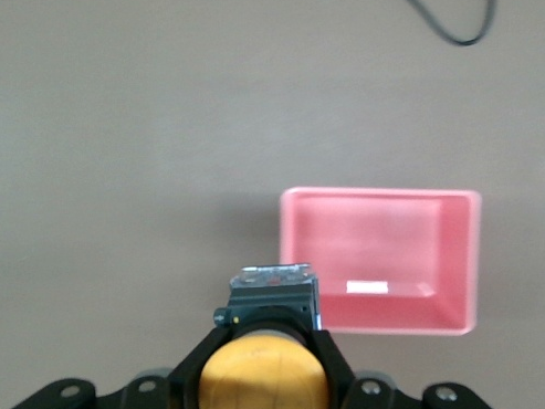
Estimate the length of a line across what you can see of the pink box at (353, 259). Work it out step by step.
Physical size ≈ 14.9 cm
Opposite edges: (281, 258), (476, 263)
Size in pixels = √((476 - 281)² + (263 - 258)²) = 195 px
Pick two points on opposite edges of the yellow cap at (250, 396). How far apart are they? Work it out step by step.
Physical size ≈ 3.7 cm
Opposite edges: (199, 396), (327, 396)
Size in pixels = 327 - 199 = 128 px
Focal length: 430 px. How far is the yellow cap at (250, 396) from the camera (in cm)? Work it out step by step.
Distance from the camera = focal length × physical size / size in pixels = 430 × 3.7 / 128 = 12.4 cm
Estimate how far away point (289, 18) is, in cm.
38.5
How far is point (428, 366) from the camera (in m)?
0.397
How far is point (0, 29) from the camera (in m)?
0.392
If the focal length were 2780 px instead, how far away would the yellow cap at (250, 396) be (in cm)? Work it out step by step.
Distance from the camera = focal length × physical size / size in pixels = 2780 × 3.7 / 128 = 80.4 cm
